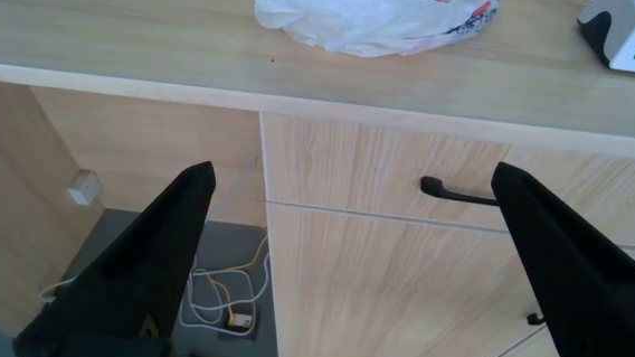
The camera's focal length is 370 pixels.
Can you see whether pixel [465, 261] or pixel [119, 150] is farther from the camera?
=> Between pixel [119, 150] and pixel [465, 261], the one that lies farther from the camera is pixel [119, 150].
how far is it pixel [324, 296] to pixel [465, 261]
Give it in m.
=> Measured point to point, pixel [324, 296] and pixel [465, 261] are 0.241 m apart.
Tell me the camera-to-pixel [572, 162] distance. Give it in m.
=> From the viewpoint of this photo, pixel [572, 162] is 0.341 m away.
